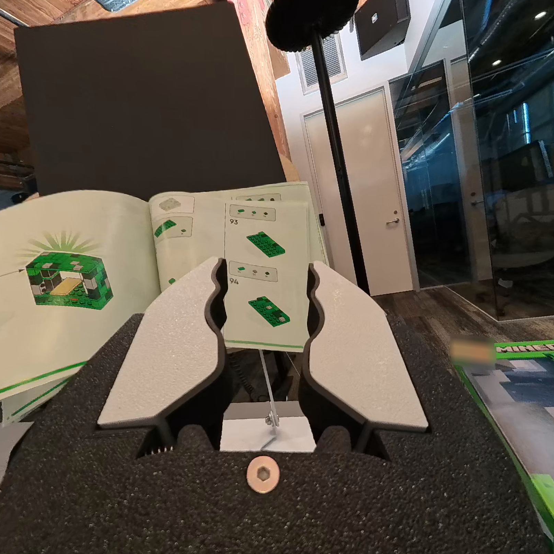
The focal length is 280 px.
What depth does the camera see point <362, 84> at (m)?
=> 3.22 meters
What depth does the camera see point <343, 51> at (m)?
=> 3.19 meters
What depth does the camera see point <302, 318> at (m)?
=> 0.29 meters
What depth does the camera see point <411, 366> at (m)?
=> 0.08 meters
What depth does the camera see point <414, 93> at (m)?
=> 3.22 meters
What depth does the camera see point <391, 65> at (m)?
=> 3.14 meters
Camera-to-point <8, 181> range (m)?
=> 4.47 meters
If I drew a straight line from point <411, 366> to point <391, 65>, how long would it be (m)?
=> 4.03 meters
